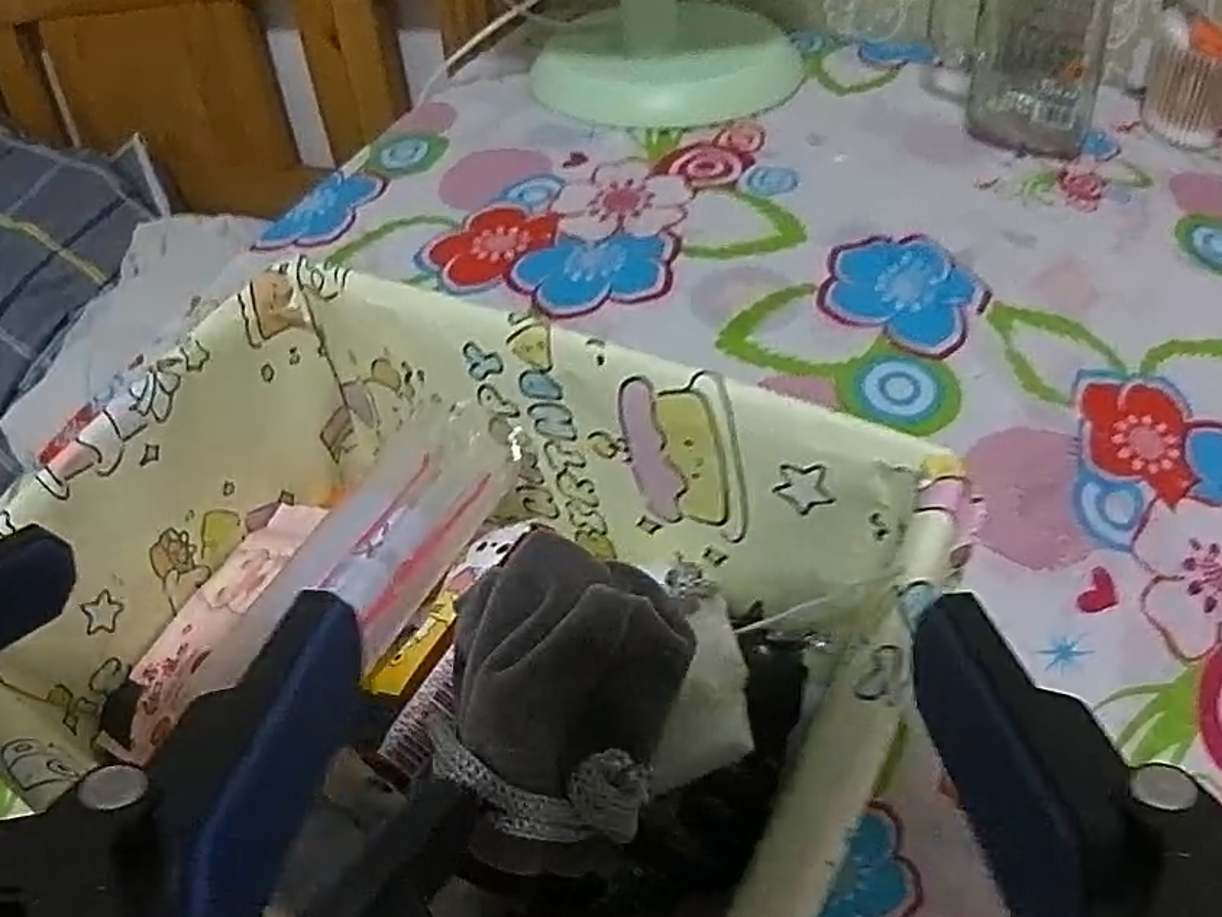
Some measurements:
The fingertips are 12.0cm off the tabletop.
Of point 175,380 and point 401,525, point 401,525 is lower.
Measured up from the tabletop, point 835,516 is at 7.4cm.
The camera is 23.4cm above the tabletop.
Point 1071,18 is 8.6cm above the tabletop.
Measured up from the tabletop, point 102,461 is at 9.1cm.
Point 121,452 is 9.0cm above the tabletop.
